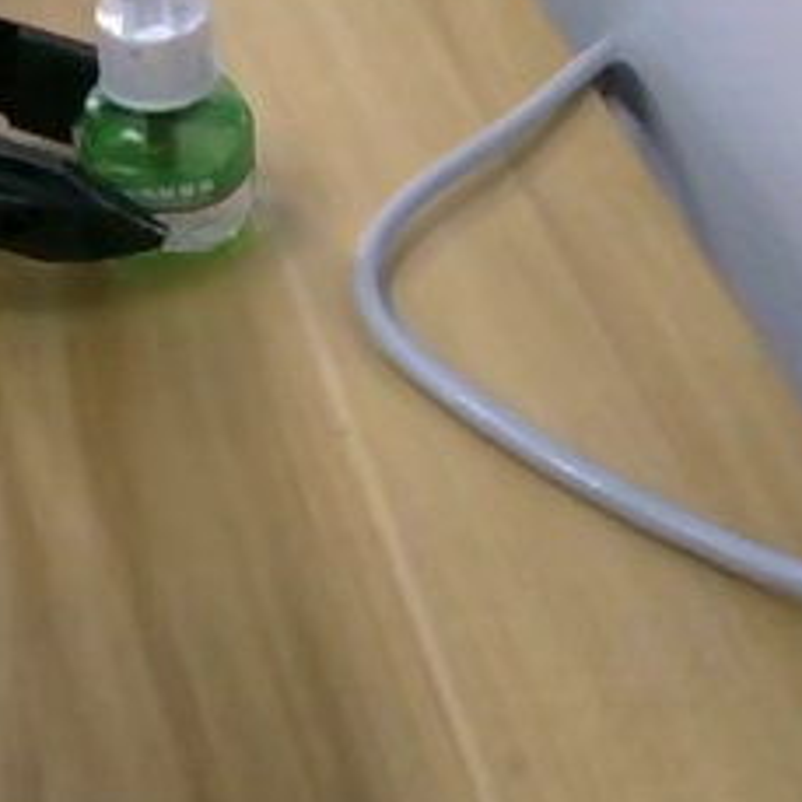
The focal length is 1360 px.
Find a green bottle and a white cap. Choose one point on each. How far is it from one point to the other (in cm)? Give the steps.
Green bottle: at (166, 134), depth ≈ 32.1 cm
White cap: at (155, 40), depth ≈ 31.1 cm
Difference across the image ≈ 1.9 cm
Depth difference = 32.1 - 31.1 = 1.0 cm
Distance = sqrt(difference across the image^2 + depth difference^2) = sqrt(1.9^2 + 1.0^2) = 2.1 cm
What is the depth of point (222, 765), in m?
0.25
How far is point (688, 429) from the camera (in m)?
0.30
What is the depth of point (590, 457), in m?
0.29
